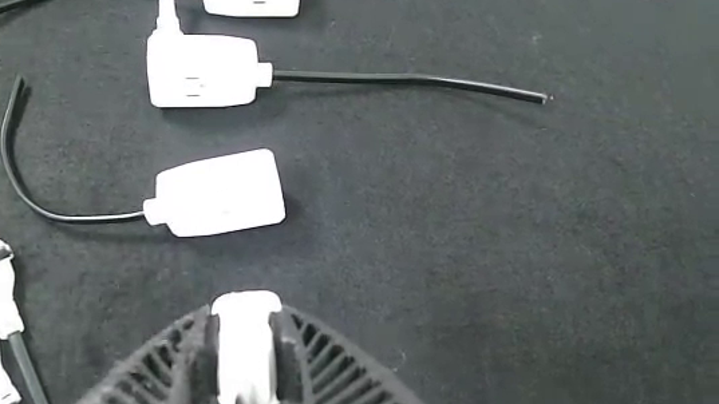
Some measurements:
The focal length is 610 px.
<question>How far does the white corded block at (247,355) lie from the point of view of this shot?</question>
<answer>4.7 in.</answer>
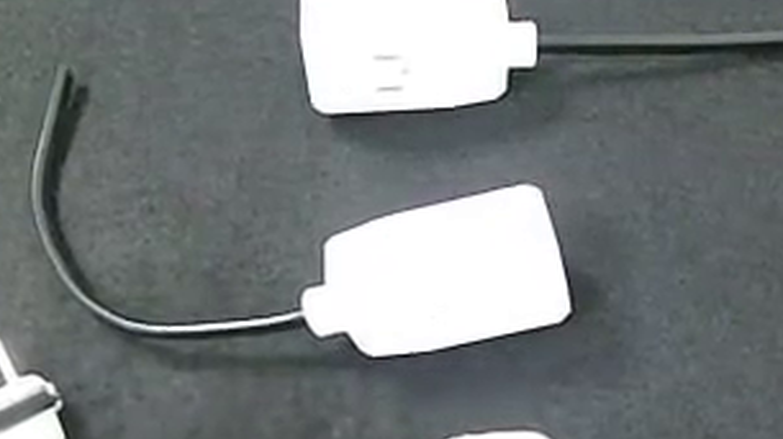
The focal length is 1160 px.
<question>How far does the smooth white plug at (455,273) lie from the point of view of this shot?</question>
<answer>9.4 in.</answer>
